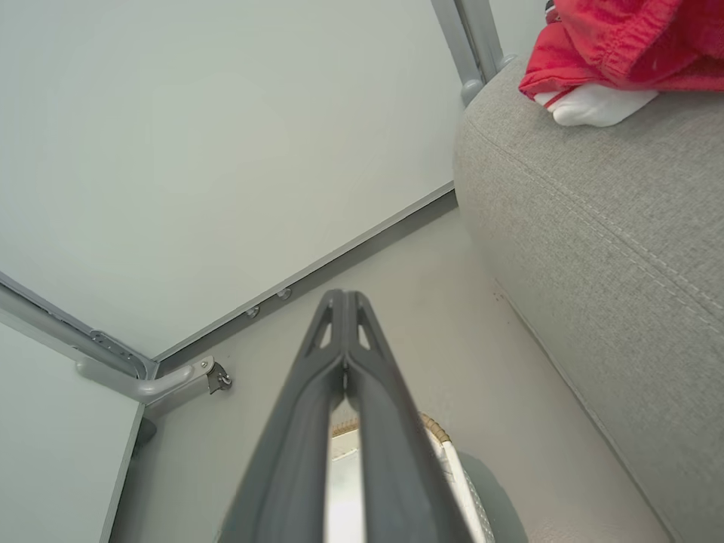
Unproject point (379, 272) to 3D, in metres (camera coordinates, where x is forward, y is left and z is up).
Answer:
(0.862, -0.040, -0.002)

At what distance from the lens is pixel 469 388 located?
571 millimetres

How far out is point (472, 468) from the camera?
1.618 ft

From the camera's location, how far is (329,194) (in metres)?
0.777

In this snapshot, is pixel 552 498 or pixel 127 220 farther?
pixel 127 220

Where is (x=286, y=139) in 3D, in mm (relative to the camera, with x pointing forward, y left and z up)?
(694, 139, 244)

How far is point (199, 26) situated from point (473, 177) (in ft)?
1.607

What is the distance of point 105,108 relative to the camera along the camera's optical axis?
1.980 feet

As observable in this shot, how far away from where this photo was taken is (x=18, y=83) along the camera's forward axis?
21.59 inches

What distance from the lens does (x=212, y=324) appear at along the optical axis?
3.072ft

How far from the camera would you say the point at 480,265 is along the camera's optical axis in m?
0.721

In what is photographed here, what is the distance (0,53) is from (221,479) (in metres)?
0.822

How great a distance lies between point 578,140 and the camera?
0.917 ft

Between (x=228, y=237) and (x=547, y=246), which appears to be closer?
(x=547, y=246)

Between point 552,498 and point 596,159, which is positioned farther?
point 552,498

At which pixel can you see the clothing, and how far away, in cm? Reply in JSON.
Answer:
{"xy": [649, 38], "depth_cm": 19.8}

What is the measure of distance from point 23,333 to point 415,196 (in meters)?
0.868

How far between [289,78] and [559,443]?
68.1 cm
